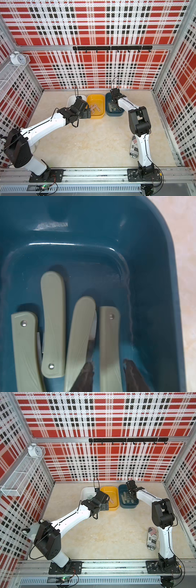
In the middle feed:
> how much further does the gripper need to advance to be level with the outermost sage knife @ x=109, y=330
Give it in inches.
around 1.6 inches
> Say the move that gets the fingers lined up with the outermost sage knife @ x=109, y=330. Give it in inches.
0.1 inches right, 0.2 inches up
